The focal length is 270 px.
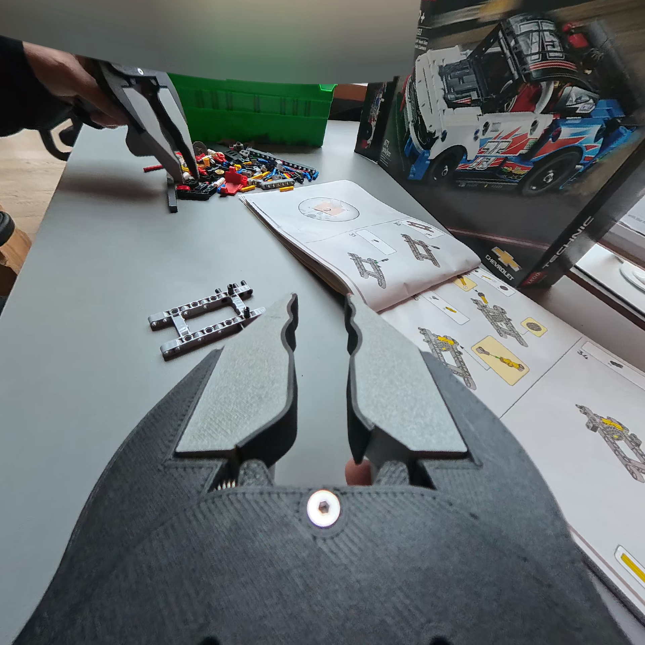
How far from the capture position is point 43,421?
0.532 feet

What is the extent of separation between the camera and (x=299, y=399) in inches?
7.60

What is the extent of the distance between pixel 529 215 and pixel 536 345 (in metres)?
0.140

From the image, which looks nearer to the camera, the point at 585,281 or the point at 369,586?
the point at 369,586

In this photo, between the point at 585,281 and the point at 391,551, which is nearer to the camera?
the point at 391,551

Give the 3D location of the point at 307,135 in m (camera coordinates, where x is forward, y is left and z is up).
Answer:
(0.543, 0.030, 0.375)

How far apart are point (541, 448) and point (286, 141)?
2.017 ft

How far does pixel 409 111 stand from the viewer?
0.435 metres

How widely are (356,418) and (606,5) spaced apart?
0.375 m

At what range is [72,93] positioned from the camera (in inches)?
12.10

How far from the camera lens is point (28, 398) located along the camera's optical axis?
0.554 ft

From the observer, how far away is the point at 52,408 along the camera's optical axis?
0.549 feet

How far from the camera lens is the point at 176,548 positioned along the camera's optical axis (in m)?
0.045

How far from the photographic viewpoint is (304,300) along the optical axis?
260mm

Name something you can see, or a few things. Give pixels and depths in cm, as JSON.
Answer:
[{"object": "green bin", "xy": [252, 111], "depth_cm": 48.5}, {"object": "open instruction booklet", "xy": [384, 257], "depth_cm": 29.6}]

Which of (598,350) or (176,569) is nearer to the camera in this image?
(176,569)

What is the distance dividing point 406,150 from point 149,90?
374 mm

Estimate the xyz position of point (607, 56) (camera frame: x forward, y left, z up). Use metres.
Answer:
(0.216, -0.227, 0.212)
